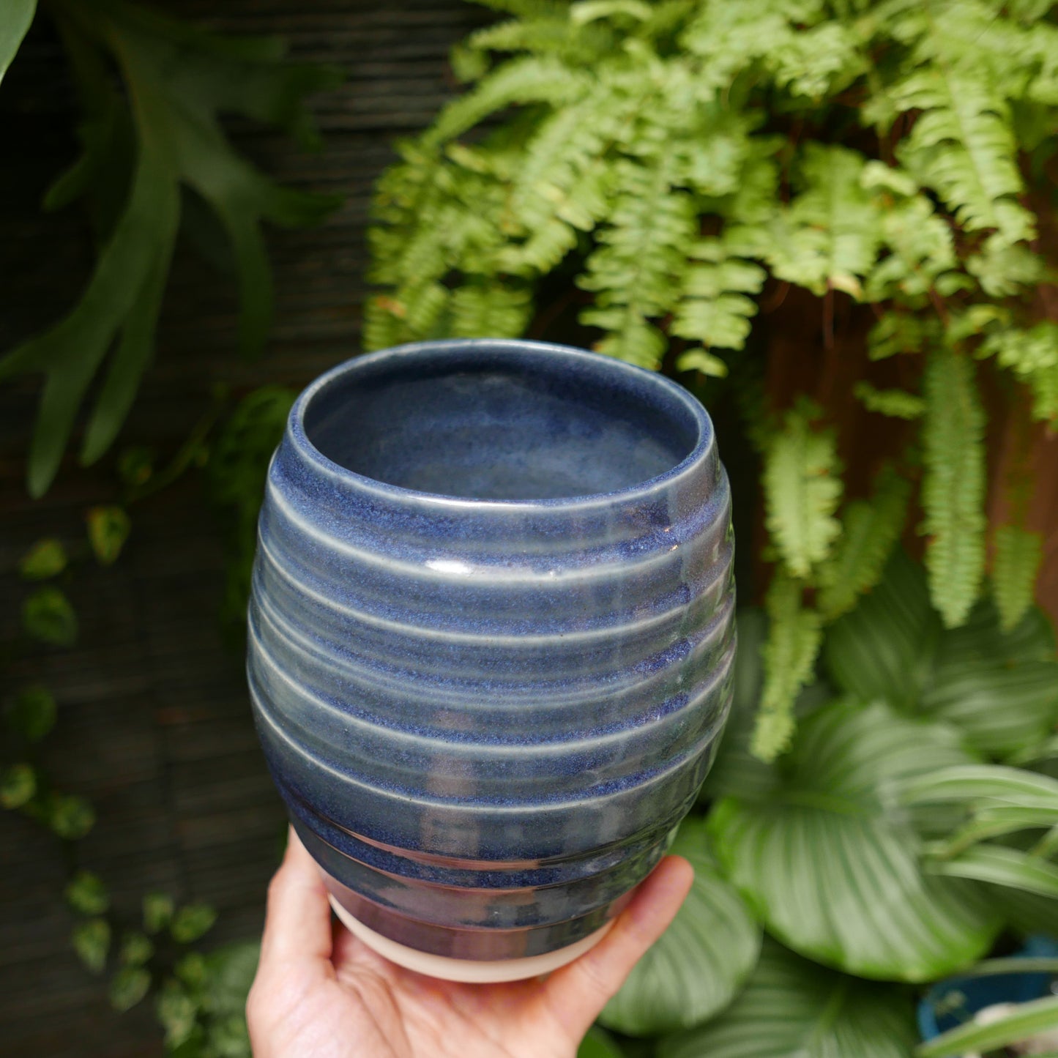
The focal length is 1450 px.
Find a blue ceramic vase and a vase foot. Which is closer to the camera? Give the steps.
Blue ceramic vase: pixel (490, 636), depth ≈ 36.0 cm
Vase foot: pixel (468, 964), depth ≈ 42.7 cm
Depths: 36.0 < 42.7
Closer to the camera: blue ceramic vase
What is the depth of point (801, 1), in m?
0.54
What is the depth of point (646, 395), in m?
0.44
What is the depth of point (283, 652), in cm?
38.7
